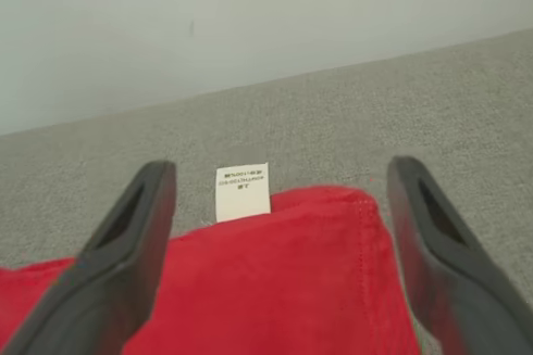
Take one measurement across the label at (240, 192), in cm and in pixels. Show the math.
Actual size ≈ 2.5 cm
Edges: (215, 195), (268, 190)
Apparent size = √((268 - 215)² + (195 - 190)²) = 53 px
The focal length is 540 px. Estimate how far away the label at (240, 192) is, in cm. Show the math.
Depth = focal length · actual size / apparent size = 540 · 2.5 / 53 = 25.5 cm
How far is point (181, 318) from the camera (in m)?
0.21
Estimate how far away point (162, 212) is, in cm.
9.8
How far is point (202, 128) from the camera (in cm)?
36.0
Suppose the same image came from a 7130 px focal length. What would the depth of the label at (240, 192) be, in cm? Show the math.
Depth = focal length · actual size / apparent size = 7130 · 2.5 / 53 = 336.3 cm
